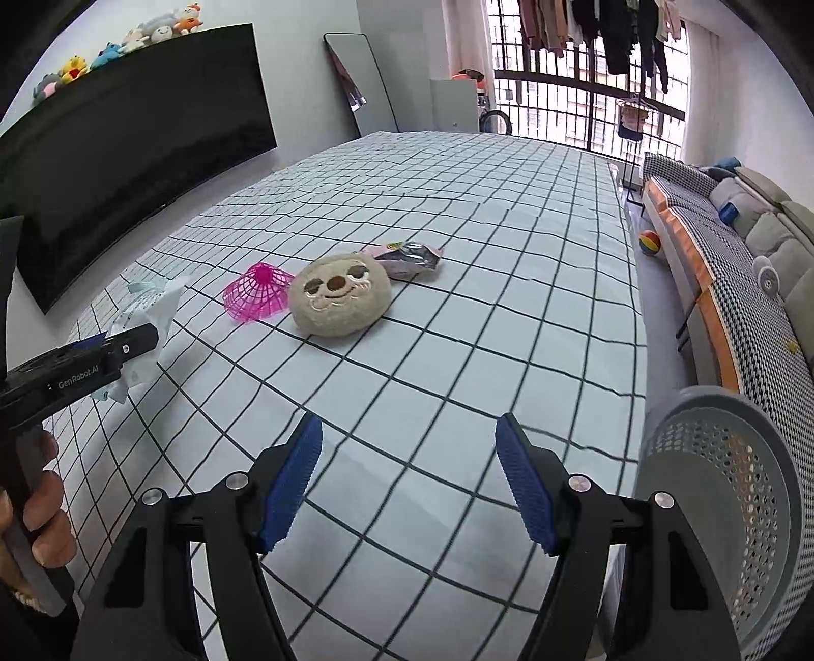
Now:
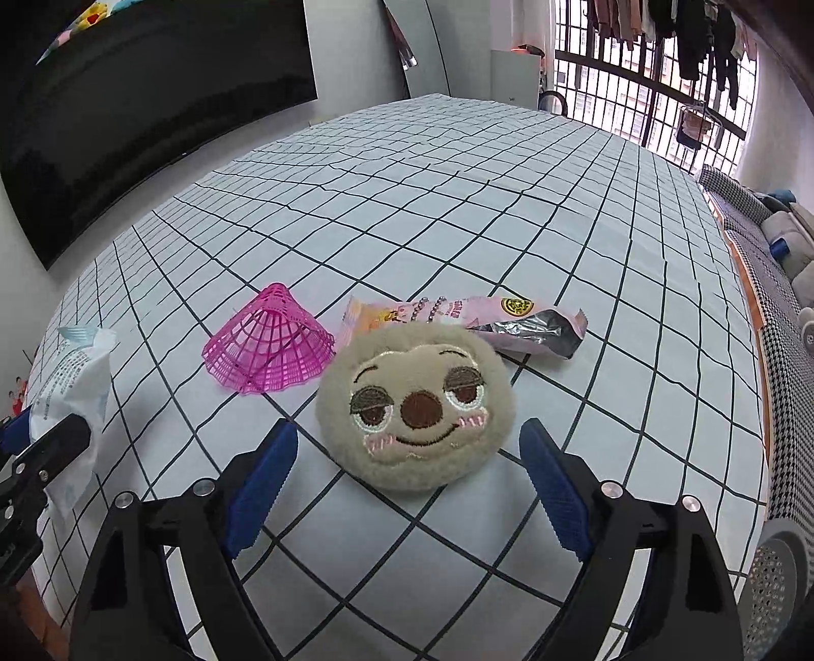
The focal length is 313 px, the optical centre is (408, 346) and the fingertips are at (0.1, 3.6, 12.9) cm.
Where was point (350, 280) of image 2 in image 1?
[309, 261]
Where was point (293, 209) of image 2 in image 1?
[267, 232]
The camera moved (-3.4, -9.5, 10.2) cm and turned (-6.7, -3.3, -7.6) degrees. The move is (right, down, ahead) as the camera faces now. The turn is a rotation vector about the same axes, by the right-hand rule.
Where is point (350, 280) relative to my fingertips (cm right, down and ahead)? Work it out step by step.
In image 1: (309, 261)
Lens distortion: too large to triangulate
Estimated depth: about 20.4 cm
Right of the camera: about -3.9 cm
Down from the camera: about -4.4 cm
Offset = (right, down, depth) - fingertips = (-3.9, -4.4, 20.4) - (0.1, 3.6, 12.9) = (-4.0, -8.0, 7.5) cm
Is that point where the fingertips would close? no
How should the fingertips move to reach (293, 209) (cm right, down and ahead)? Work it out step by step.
In image 1: (267, 232)
Lens distortion: too large to triangulate
Estimated depth: about 28.0 cm
Right of the camera: about -11.7 cm
Down from the camera: about -13.8 cm
Offset = (right, down, depth) - fingertips = (-11.7, -13.8, 28.0) - (0.1, 3.6, 12.9) = (-11.8, -17.4, 15.1) cm
Is that point where the fingertips would close? no
